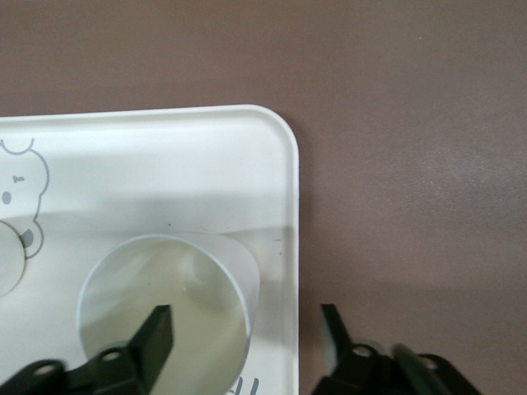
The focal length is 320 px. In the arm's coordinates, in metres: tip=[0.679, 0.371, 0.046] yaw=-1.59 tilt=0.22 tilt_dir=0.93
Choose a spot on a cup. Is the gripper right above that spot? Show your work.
Cup: pixel (203, 275)
Where the gripper would land: (260, 290)
Offset right in the picture: about -0.038 m
Offset up in the picture: about 0.009 m
Picture right, in the arm's axes = (cos(yaw), sin(yaw)) = (cos(-1.59), sin(-1.59)) = (-0.019, -1.000)
Picture up, in the arm's axes = (-sin(yaw), cos(yaw)) = (1.000, -0.019)
Move = offset right * picture right + offset up * picture up = -0.038 * (-0.019, -1.000) + 0.009 * (1.000, -0.019) = (0.010, 0.038) m
Target = tip + move = (0.679, 0.371) + (0.010, 0.038) = (0.689, 0.409) m
Distance to move = sqrt(0.010^2 + 0.038^2) = 0.039 m
Lined up (within 0.02 m)? 0.039 >= 0.02, so no
